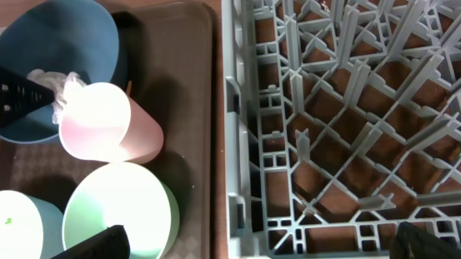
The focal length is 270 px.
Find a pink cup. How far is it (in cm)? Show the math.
Location: (109, 131)
Edges: (108, 161), (115, 86)
Size in the image = √((115 − 108)² + (161 − 86)²) = 75 px
Physical size ≈ 7.3 cm
Depth = focal length × physical size ÷ size in the image = 270 × 7.3 ÷ 75 = 26.3 cm
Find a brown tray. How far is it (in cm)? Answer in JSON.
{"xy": [164, 30], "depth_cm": 36.9}
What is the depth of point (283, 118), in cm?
29.2
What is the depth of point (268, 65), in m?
0.322
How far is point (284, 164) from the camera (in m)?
0.287
